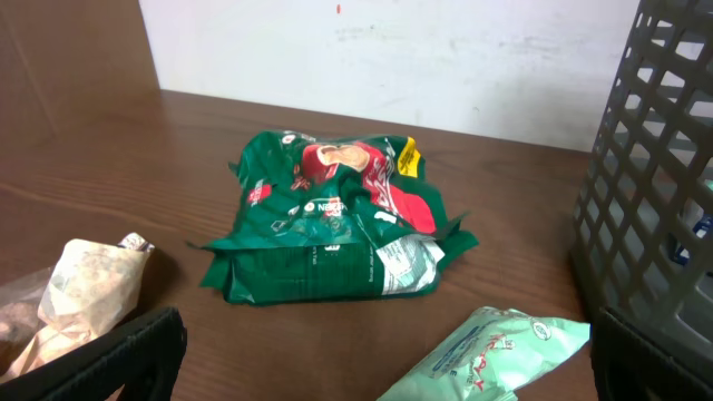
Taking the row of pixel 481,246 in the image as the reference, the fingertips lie below it.
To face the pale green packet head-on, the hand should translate 8.8 centimeters to the right and 10.0 centimeters down.
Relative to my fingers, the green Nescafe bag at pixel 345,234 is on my left.
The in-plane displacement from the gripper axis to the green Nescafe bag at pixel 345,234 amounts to 1.0 centimeters to the left and 7.2 centimeters down.
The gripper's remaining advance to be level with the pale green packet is 8.4 centimeters.
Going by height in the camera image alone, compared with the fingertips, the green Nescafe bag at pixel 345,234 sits higher.
